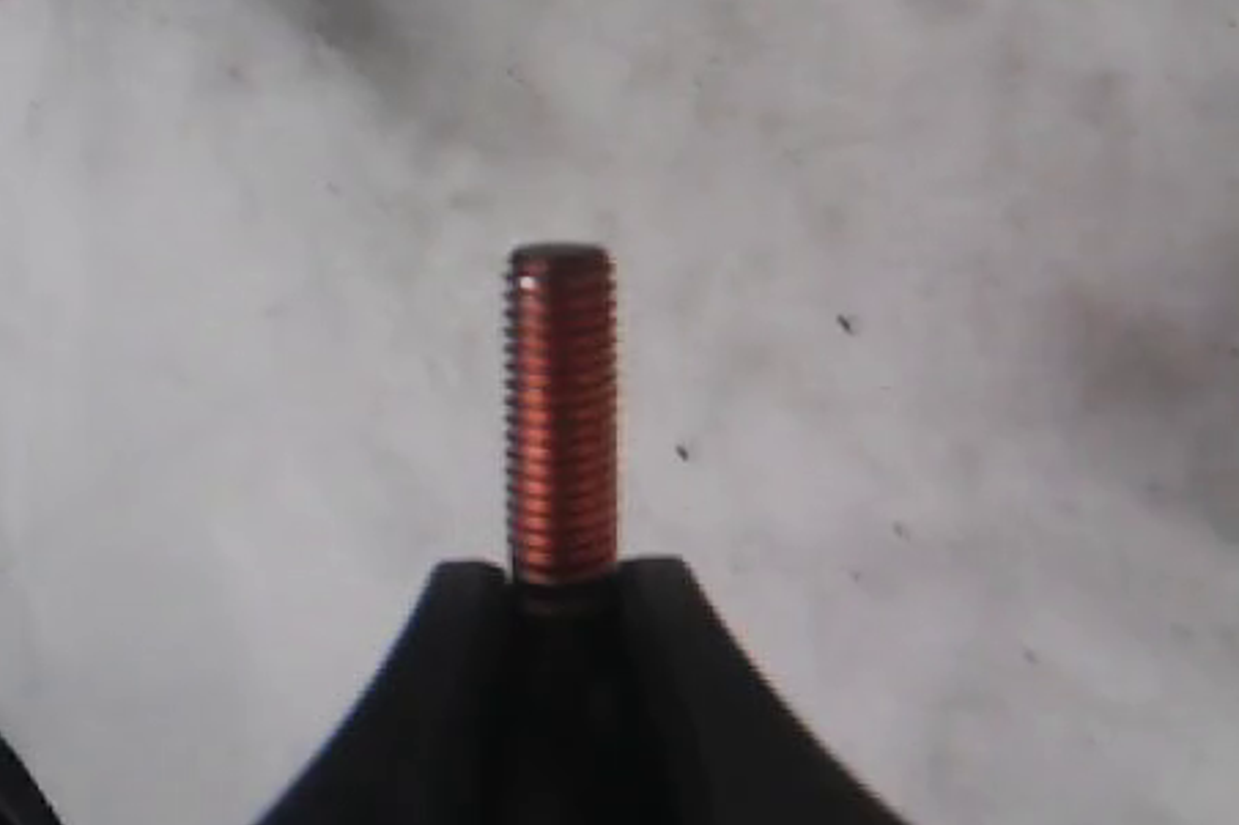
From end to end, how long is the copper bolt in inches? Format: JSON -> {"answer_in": 1.1}
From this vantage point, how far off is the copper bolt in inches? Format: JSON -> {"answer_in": 4.1}
